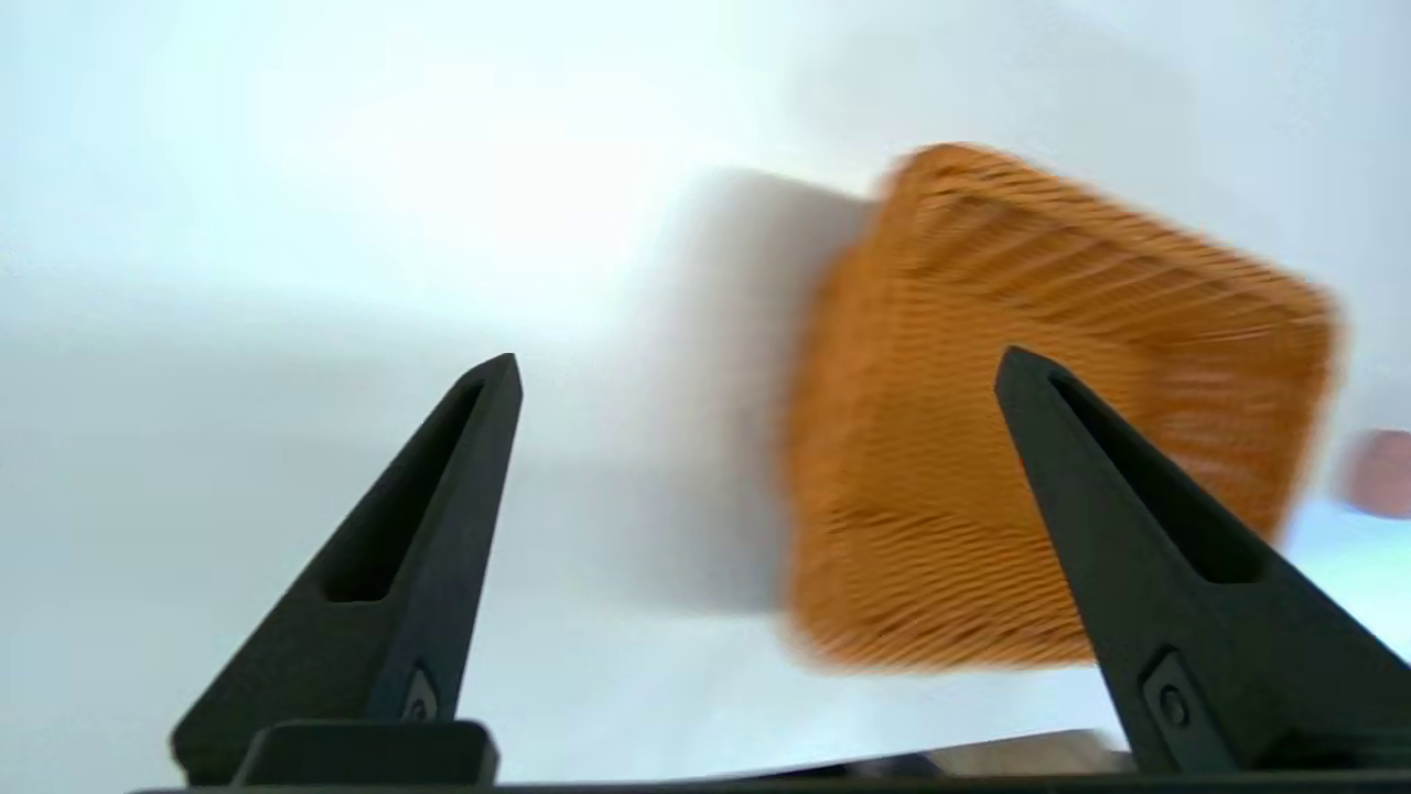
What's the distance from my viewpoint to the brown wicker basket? 0.347m
